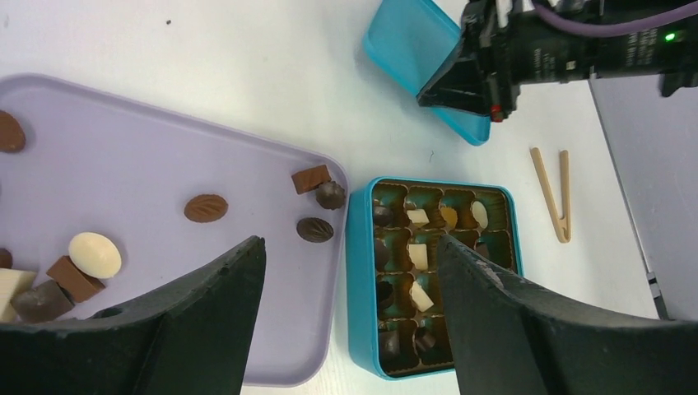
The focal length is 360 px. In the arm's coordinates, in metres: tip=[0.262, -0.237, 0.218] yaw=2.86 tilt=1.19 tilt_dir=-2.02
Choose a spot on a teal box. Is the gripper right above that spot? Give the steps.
Teal box: at (444, 199)
Going straight down, the gripper lands at: (264, 274)
Error right in the picture ~ 0.186 m
Error up in the picture ~ 0.083 m
Picture right, in the arm's axes = (cos(yaw), sin(yaw)) = (cos(2.86), sin(2.86)) = (-0.961, 0.278)
Picture up, in the arm's axes = (-sin(yaw), cos(yaw)) = (-0.278, -0.961)
Move = error right * picture right + error up * picture up = 0.186 * (-0.961, 0.278) + 0.083 * (-0.278, -0.961) = (-0.202, -0.028) m
Target = tip + move = (0.262, -0.237) + (-0.202, -0.028) = (0.060, -0.265) m
Length of the move = sqrt((-0.202)**2 + (-0.028)**2) = 0.204 m
Lined up (within 0.02 m)? 0.204 >= 0.02, so no
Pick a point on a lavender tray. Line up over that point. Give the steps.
Lavender tray: at (117, 160)
Going straight down, the gripper lands at: (264, 274)
Error right in the picture ~ -0.133 m
Error up in the picture ~ 0.092 m
Picture right, in the arm's axes = (cos(yaw), sin(yaw)) = (cos(2.86), sin(2.86)) = (-0.961, 0.278)
Picture up, in the arm's axes = (-sin(yaw), cos(yaw)) = (-0.278, -0.961)
Move = error right * picture right + error up * picture up = -0.133 * (-0.961, 0.278) + 0.092 * (-0.278, -0.961) = (0.102, -0.125) m
Target = tip + move = (0.262, -0.237) + (0.102, -0.125) = (0.364, -0.362) m
Length of the move = sqrt(0.102**2 + (-0.125)**2) = 0.161 m
Lined up before the move (within 0.02 m)? 0.161 >= 0.02, so no
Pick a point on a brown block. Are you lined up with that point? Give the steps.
Brown block: at (83, 285)
Going straight down, the gripper lands at: (264, 274)
Error right in the picture ~ -0.136 m
Error up in the picture ~ -0.013 m
Picture right, in the arm's axes = (cos(yaw), sin(yaw)) = (cos(2.86), sin(2.86)) = (-0.961, 0.278)
Picture up, in the arm's axes = (-sin(yaw), cos(yaw)) = (-0.278, -0.961)
Move = error right * picture right + error up * picture up = -0.136 * (-0.961, 0.278) + (-0.013) * (-0.278, -0.961) = (0.134, -0.025) m
Target = tip + move = (0.262, -0.237) + (0.134, -0.025) = (0.396, -0.262) m
Length of the move = sqrt(0.134**2 + (-0.025)**2) = 0.136 m
Lined up (within 0.02 m)? 0.136 >= 0.02, so no
